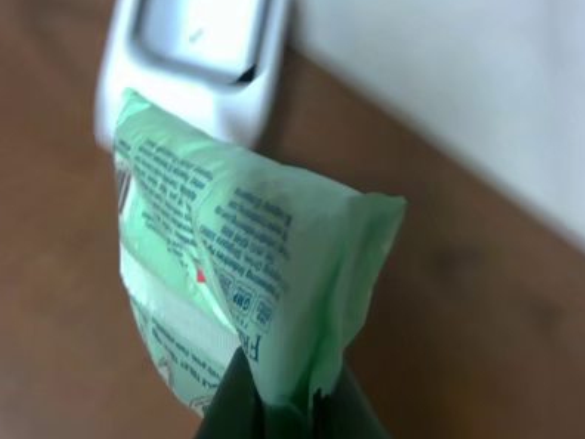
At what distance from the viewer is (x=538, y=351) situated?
14.08 inches

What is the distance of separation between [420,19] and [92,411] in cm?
30.0

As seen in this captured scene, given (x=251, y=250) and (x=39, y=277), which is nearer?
(x=251, y=250)

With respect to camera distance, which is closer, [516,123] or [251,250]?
[251,250]

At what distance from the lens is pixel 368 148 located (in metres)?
0.362

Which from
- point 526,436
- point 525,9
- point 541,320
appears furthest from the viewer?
point 541,320

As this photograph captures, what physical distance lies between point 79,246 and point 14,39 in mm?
143

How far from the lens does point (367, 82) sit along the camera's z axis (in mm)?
366

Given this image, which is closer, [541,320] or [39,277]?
[39,277]

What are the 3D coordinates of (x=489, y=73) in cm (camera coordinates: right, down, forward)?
(12.8, -9.5, 31.2)

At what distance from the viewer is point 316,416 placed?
76 mm

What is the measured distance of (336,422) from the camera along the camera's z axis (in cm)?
6.6

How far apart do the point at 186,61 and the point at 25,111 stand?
0.112m

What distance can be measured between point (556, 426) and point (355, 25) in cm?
31.4

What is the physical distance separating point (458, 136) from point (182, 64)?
0.219 metres

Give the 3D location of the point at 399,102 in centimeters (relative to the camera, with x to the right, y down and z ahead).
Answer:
(8.2, -8.9, 36.7)

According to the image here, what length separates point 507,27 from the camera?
0.283 metres

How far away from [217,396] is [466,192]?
0.345 metres

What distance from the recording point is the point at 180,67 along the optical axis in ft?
0.821

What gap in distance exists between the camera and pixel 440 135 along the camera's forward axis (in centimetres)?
37.4

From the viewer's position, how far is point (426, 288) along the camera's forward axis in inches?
13.43

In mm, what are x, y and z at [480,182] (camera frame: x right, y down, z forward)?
(151, -30, 389)

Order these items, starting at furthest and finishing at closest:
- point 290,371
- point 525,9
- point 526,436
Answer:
point 526,436 → point 525,9 → point 290,371
